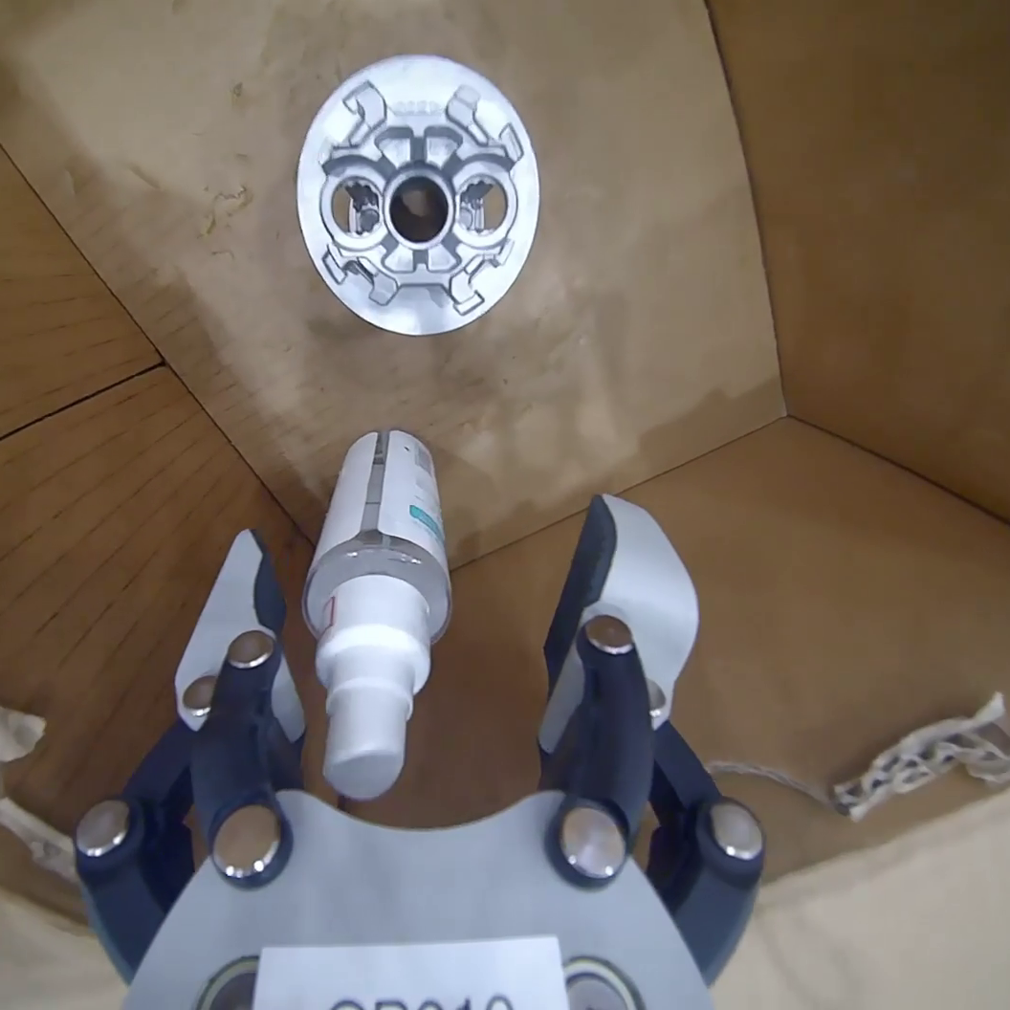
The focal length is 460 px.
1. Width across the metal disc at (419, 180), please. [centimetres]
~7.9 centimetres
2. Which has the lower depth value, the bottle or the metal disc at (419, 180)?
the bottle
